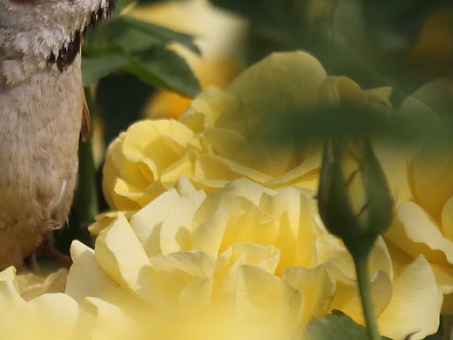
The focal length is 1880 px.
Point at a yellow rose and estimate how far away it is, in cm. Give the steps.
Position in the image: (244, 264)
Edges: (75, 246), (439, 291)
Apparent span = √((439 - 75)² + (291 - 246)²) = 367 px
Physical span ≈ 6.6 cm
Depth = focal length · physical span / apparent span = 1880 · 6.6 / 367 = 33.8 cm
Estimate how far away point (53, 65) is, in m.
0.432
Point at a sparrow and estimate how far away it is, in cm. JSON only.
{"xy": [18, 95], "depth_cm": 43.5}
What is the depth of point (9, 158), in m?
0.431
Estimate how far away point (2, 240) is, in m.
0.438
